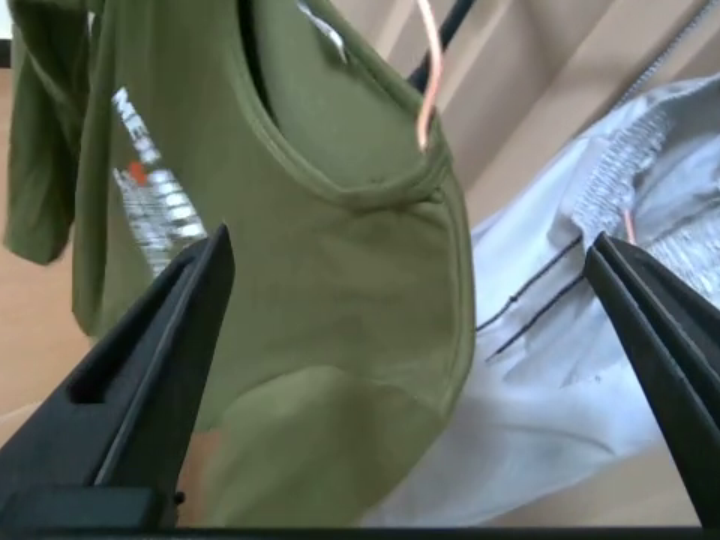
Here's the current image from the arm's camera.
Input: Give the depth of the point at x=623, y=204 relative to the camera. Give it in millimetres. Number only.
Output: 478
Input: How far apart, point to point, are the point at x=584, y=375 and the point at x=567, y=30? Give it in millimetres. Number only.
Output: 541
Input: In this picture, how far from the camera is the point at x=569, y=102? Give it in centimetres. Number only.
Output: 68.2
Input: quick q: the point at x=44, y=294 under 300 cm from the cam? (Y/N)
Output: Y.
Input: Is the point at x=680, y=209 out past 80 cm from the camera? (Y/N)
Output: N.
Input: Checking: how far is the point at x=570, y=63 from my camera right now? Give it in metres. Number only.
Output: 0.686
